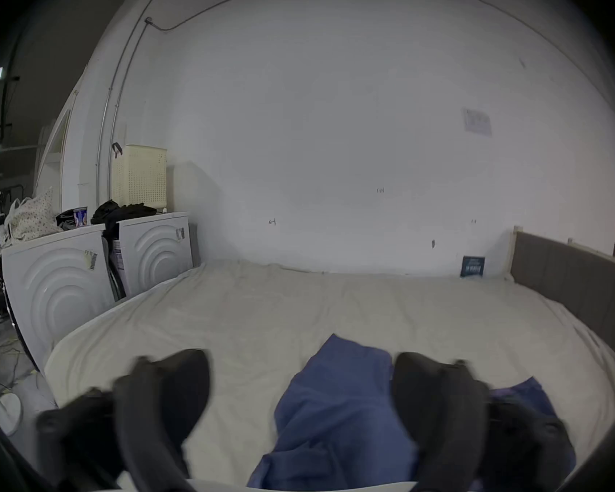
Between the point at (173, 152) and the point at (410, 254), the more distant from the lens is the point at (173, 152).
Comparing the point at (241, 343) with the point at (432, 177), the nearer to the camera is the point at (241, 343).
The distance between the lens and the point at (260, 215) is 1.28 m.
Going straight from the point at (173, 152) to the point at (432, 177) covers 1.87 m.
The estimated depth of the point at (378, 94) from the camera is 0.98 m.
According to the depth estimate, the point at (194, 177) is 1.35 m from the camera.
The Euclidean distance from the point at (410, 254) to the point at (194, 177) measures 1.56 m.
